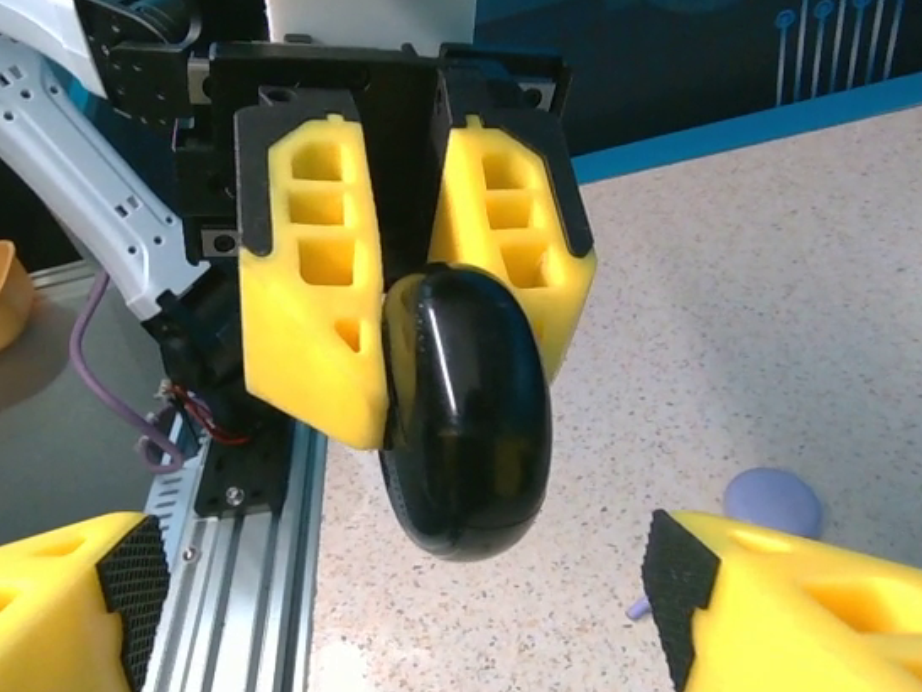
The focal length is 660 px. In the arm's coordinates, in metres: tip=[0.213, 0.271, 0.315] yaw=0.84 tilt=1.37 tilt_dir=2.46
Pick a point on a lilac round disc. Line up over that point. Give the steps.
Lilac round disc: pixel (769, 497)
Where the gripper would land: below the image
Gap right in the image ≈ 0.148 m
Gap up in the image ≈ 0.174 m
Image right, in the arm's axes = (cos(yaw), sin(yaw)) = (cos(0.84), sin(0.84)) = (0.667, 0.745)
Image up, in the arm's axes = (-sin(yaw), cos(yaw)) = (-0.745, 0.667)
Move = gap right × image right + gap up × image up = 0.148 × (0.667, 0.745) + 0.174 × (-0.745, 0.667) = (-0.031, 0.226) m
New position = tip + move = (0.213, 0.271) + (-0.031, 0.226) = (0.182, 0.497) m
Distance to move = √((-0.031)² + 0.226²) = 0.228 m
Lined up before moving (within 0.02 m)? 0.228 ≥ 0.02, so no
